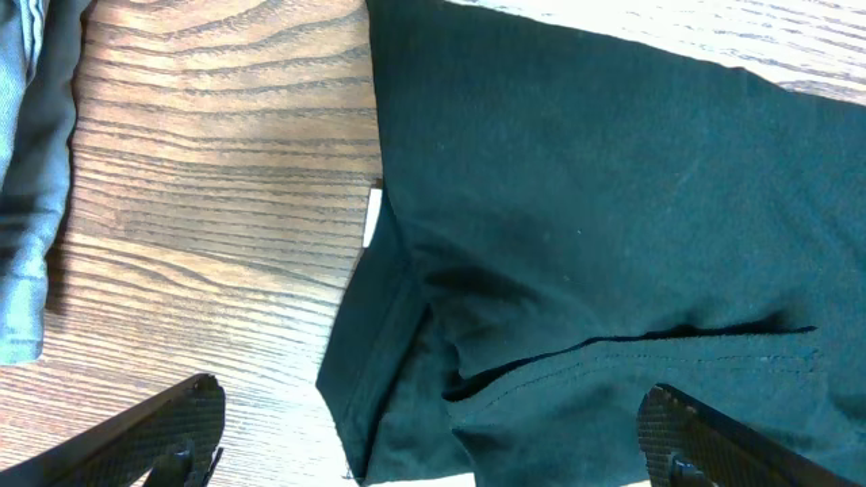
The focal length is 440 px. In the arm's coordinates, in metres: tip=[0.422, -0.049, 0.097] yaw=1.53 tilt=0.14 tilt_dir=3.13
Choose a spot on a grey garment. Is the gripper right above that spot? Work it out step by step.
Grey garment: at (41, 31)
Going straight down, the gripper lands at: (434, 258)
Gap right in the image ≈ -0.122 m
Gap up in the image ≈ 0.081 m
Image right, in the arm's axes = (cos(yaw), sin(yaw)) = (cos(1.53), sin(1.53)) = (0.041, 0.999)
Image up, in the arm's axes = (-sin(yaw), cos(yaw)) = (-0.999, 0.041)
Move = gap right × image right + gap up × image up = -0.122 × (0.041, 0.999) + 0.081 × (-0.999, 0.041) = (-0.086, -0.119) m
New position = tip + move = (0.422, -0.049) + (-0.086, -0.119) = (0.336, -0.168) m
Length of the move = √((-0.086)² + (-0.119)²) = 0.147 m
Lined up (within 0.02 m)? 0.147 ≥ 0.02, so no
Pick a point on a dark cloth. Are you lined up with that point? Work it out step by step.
Dark cloth: at (617, 249)
Going straight down, the gripper lands at: (434, 258)
Gap right in the image ≈ 0.072 m
Gap up in the image ≈ 0.007 m
Image right, in the arm's axes = (cos(yaw), sin(yaw)) = (cos(1.53), sin(1.53)) = (0.041, 0.999)
Image up, in the arm's axes = (-sin(yaw), cos(yaw)) = (-0.999, 0.041)
Move = gap right × image right + gap up × image up = 0.072 × (0.041, 0.999) + 0.007 × (-0.999, 0.041) = (-0.004, 0.072) m
New position = tip + move = (0.422, -0.049) + (-0.004, 0.072) = (0.418, 0.023) m
Length of the move = √((-0.004)² + 0.072²) = 0.072 m
Lined up (within 0.02 m)? 0.072 ≥ 0.02, so no
